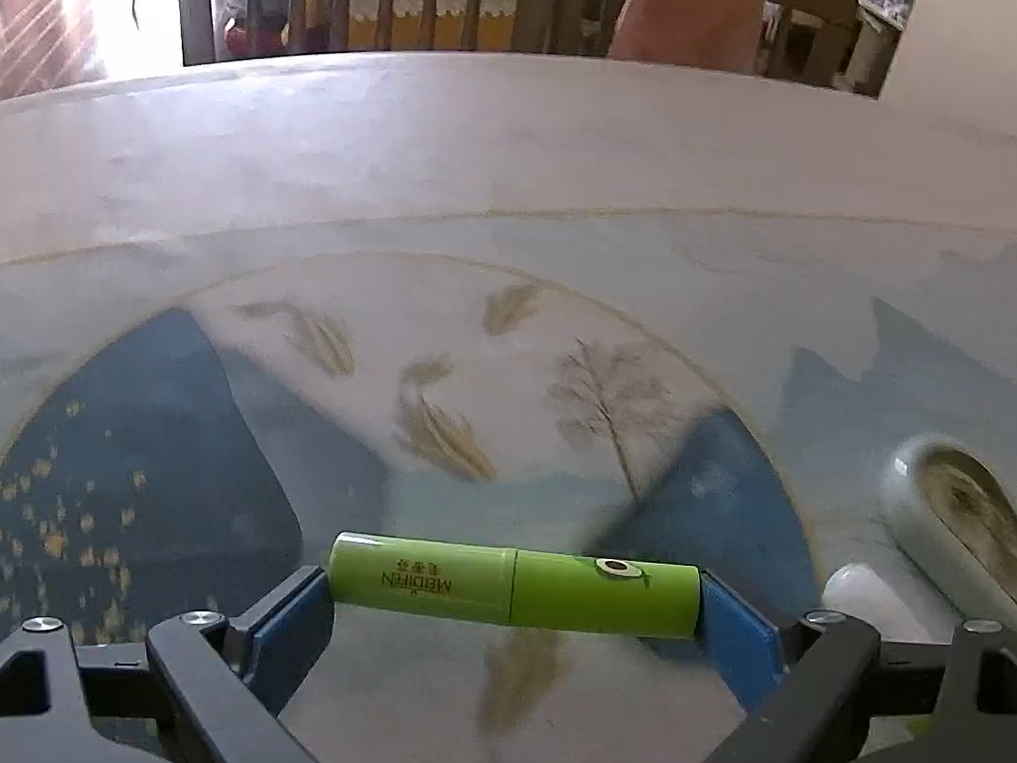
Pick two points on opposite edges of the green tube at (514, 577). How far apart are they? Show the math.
Actual size ≈ 1.6 cm
Endpoints: (510, 624), (517, 548)
Apparent size = sqrt((517 - 510)^2 + (624 - 548)^2) = 76 px
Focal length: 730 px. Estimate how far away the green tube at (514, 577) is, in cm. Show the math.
Depth = focal length * actual size / apparent size = 730 * 1.6 / 76 = 15.4 cm
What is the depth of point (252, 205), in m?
0.279
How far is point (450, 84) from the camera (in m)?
0.377
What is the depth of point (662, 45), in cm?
83.7
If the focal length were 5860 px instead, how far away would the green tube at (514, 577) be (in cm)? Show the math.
Depth = focal length * actual size / apparent size = 5860 * 1.6 / 76 = 123.4 cm
